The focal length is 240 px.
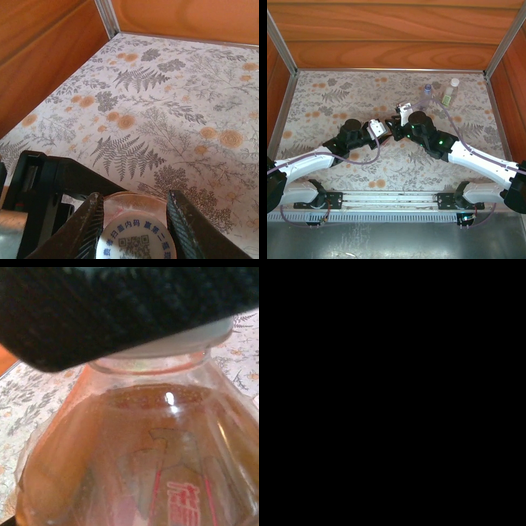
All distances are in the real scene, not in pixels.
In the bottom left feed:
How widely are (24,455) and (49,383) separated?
15.6cm

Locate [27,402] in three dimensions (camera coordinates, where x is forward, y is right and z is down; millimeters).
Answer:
(450, -180, 11)

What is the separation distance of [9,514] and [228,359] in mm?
368

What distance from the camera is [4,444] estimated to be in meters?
0.40

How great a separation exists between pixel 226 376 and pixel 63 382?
0.944 feet

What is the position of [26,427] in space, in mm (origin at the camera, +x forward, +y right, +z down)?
(405, -164, 50)

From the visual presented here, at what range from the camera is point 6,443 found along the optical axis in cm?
39.4

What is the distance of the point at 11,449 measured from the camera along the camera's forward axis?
38.1 centimetres

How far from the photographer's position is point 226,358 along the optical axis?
1.238 feet

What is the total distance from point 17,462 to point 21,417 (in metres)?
0.09

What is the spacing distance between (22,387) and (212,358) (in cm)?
36.0

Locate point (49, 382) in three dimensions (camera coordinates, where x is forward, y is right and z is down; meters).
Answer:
(0.476, -0.151, -0.027)

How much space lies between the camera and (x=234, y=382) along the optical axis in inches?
13.33

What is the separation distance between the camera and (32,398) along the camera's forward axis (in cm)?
45.5

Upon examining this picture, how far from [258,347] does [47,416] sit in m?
0.36

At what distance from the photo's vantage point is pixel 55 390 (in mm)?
452

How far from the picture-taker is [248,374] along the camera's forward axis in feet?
1.12

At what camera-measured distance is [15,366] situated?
1.839 ft
